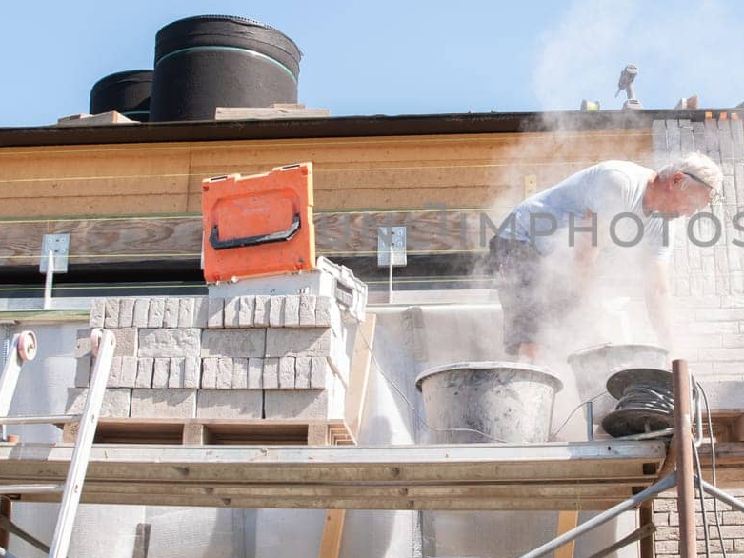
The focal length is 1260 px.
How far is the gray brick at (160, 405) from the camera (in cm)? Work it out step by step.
Opposite edges: (133, 403), (196, 403)
Real size ≈ 27.3 cm
Size in the image = 196 - 133 = 63 px
Distance = focal length * real size / size in the image = 1260 * 27.3 / 63 = 546.0 cm
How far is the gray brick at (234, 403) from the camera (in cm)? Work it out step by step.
Opposite edges: (197, 403), (263, 403)
Real size ≈ 28.6 cm
Size in the image = 263 - 197 = 66 px
Distance = focal length * real size / size in the image = 1260 * 28.6 / 66 = 546.0 cm
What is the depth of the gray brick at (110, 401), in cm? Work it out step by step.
Opposite edges: (68, 403), (131, 403)
Real size ≈ 26.6 cm
Size in the image = 131 - 68 = 63 px
Distance = focal length * real size / size in the image = 1260 * 26.6 / 63 = 532.0 cm
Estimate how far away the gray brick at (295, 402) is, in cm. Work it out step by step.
Opposite edges: (264, 403), (328, 403)
Real size ≈ 27.8 cm
Size in the image = 328 - 264 = 64 px
Distance = focal length * real size / size in the image = 1260 * 27.8 / 64 = 547.3 cm
